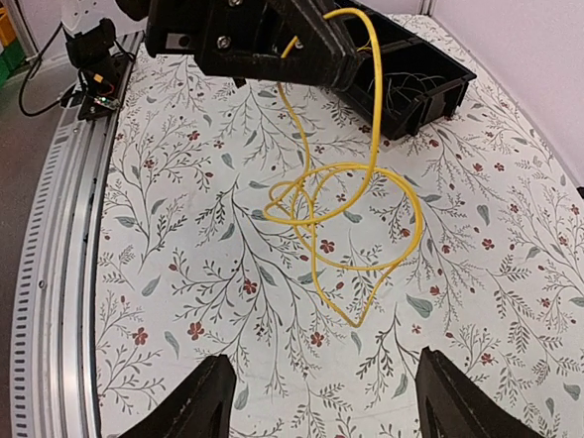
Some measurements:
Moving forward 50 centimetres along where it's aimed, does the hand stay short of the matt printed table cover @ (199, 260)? no
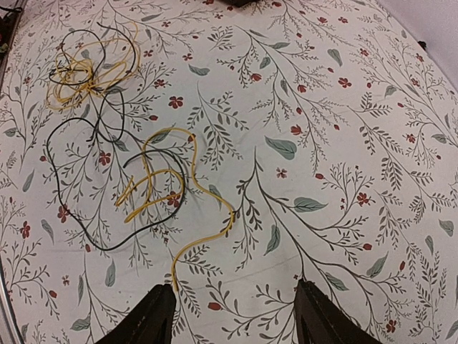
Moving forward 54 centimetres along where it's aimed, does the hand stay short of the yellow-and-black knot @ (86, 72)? no
